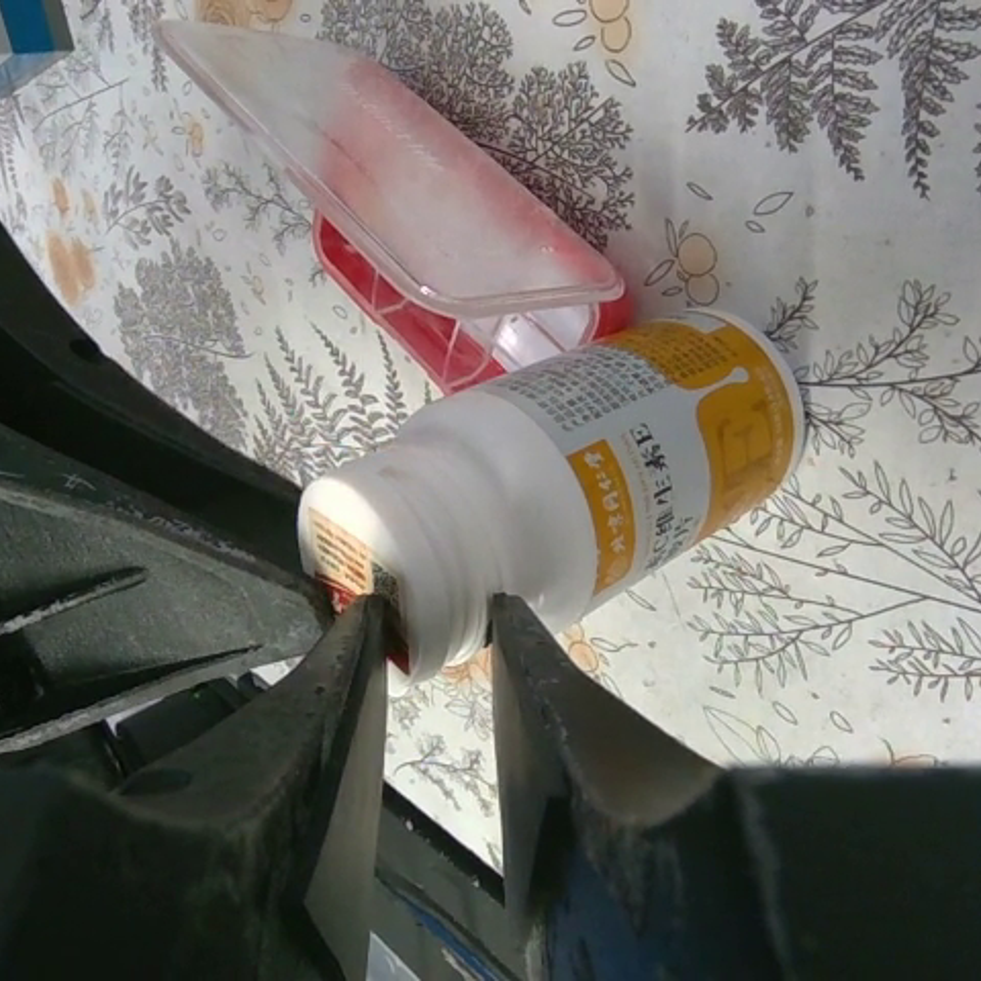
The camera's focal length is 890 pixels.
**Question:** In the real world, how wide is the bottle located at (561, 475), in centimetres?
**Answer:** 4.6 centimetres

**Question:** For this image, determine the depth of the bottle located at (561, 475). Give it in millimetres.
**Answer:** 155 millimetres

